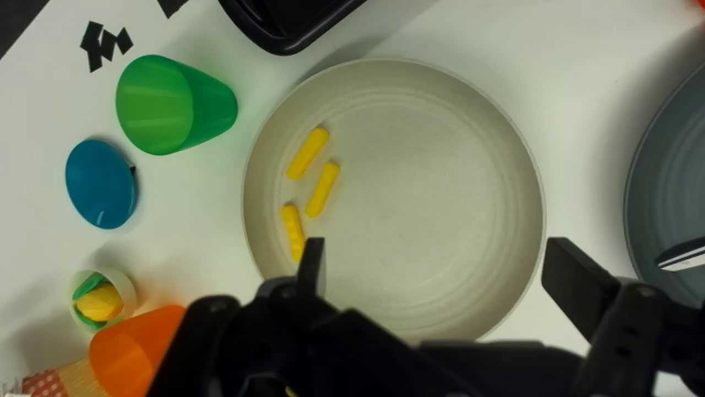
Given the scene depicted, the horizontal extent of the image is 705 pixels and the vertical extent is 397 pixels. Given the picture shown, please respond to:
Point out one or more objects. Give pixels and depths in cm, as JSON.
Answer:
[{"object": "green cup", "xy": [212, 111], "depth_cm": 33.5}, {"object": "blue disc", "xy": [101, 185], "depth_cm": 44.0}, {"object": "orange cup", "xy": [129, 353], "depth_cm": 38.6}, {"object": "pale plate", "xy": [418, 182], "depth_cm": 33.9}, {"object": "small bowl", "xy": [129, 293], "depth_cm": 43.7}]

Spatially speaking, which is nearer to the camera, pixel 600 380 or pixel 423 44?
pixel 600 380

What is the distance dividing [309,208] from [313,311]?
0.259m

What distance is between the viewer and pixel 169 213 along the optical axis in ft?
1.410

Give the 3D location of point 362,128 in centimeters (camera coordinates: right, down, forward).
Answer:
(0.7, -6.1, 34.4)

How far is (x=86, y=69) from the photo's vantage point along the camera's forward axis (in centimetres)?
42.9

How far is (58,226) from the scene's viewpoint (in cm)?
48.3

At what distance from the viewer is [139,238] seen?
448mm

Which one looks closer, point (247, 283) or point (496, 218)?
point (496, 218)

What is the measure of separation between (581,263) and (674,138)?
201 mm

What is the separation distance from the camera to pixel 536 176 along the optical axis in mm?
284

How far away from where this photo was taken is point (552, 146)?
0.308 m

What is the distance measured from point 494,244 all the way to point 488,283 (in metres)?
0.033

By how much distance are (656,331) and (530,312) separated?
265mm

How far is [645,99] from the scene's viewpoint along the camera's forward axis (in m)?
0.284

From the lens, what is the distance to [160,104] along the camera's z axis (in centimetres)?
31.5

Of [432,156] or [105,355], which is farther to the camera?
[105,355]

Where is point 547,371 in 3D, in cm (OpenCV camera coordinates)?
(4.2, 3.7, 8.8)
